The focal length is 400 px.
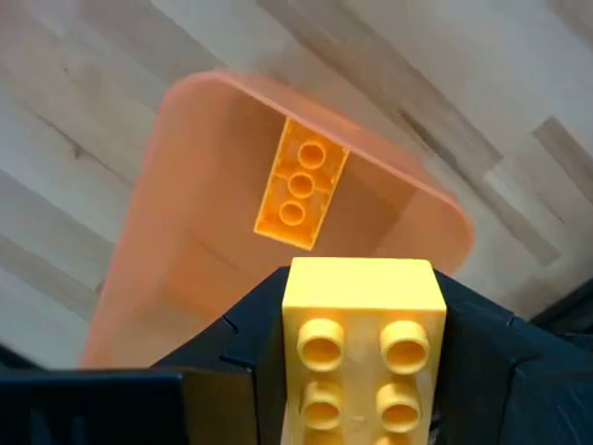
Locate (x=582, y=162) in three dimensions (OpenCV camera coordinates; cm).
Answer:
(14.4, -3.0, 19.1)

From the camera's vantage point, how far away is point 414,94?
0.631ft

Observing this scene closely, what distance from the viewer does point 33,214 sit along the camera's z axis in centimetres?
26.4

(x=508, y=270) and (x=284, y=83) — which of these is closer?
(x=284, y=83)

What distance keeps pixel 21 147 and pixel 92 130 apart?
4.8 cm

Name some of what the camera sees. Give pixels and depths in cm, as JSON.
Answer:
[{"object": "translucent orange tray", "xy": [156, 284], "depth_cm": 27.4}, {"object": "yellow block", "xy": [365, 344], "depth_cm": 8.1}]

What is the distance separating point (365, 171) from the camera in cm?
20.8

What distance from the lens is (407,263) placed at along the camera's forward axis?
0.304 ft

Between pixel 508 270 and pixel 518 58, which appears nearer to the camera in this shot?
pixel 518 58

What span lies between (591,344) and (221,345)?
0.758 feet

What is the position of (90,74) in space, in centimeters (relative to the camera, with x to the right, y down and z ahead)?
(-10.7, -7.7, 21.7)

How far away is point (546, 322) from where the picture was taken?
225 millimetres

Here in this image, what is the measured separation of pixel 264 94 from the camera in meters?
0.194

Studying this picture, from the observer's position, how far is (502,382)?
0.063 metres

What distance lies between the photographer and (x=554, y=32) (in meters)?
0.170

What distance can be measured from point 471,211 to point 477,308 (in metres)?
0.149

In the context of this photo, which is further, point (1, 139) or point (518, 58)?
point (1, 139)

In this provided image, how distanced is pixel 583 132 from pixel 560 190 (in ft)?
0.101
